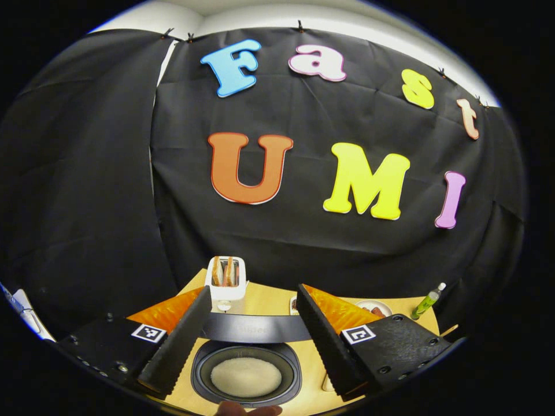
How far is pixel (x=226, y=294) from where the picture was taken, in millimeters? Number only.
411

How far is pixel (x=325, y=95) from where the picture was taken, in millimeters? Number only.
558

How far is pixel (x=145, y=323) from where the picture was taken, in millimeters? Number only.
63

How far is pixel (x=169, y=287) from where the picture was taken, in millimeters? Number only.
824

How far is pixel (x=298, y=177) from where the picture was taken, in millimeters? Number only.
662

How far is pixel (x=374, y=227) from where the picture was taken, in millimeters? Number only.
676

